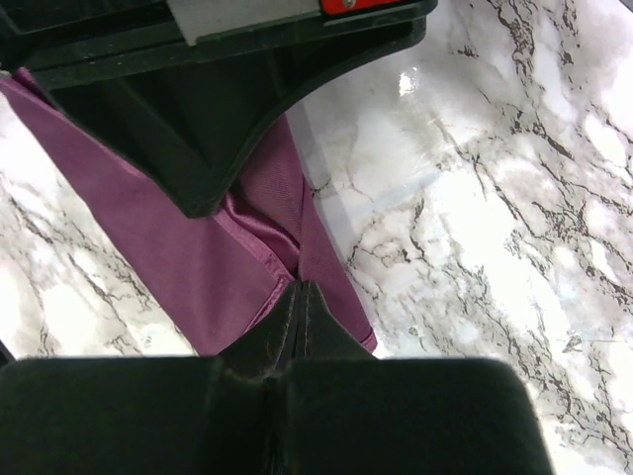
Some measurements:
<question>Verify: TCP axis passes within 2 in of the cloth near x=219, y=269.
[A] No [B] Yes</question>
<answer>B</answer>
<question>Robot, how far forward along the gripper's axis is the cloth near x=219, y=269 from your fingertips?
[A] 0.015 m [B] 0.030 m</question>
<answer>A</answer>
